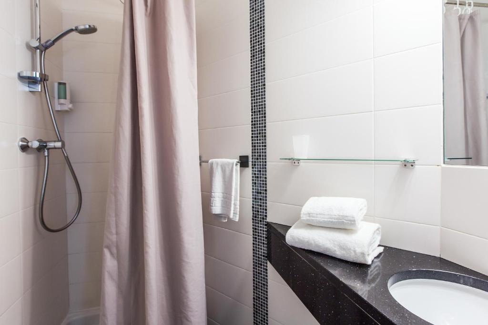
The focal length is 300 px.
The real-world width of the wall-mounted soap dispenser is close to 9 centimetres.
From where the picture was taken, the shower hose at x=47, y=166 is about 156 centimetres away.
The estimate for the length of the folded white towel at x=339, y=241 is 35 centimetres.
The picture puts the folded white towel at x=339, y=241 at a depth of 109 centimetres.
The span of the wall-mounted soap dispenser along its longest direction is 17 centimetres.
